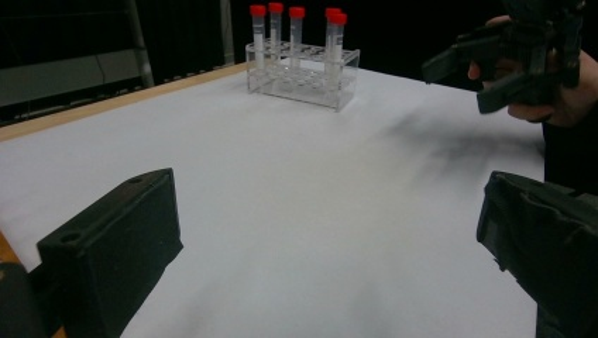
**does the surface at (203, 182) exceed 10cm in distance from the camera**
yes

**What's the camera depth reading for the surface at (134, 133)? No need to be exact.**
37cm

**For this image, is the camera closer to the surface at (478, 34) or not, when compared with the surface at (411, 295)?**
no

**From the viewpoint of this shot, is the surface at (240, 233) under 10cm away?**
no

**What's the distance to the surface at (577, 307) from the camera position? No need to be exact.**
6cm

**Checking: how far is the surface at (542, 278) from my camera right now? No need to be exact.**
7cm

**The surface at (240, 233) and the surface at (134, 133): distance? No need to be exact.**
22cm

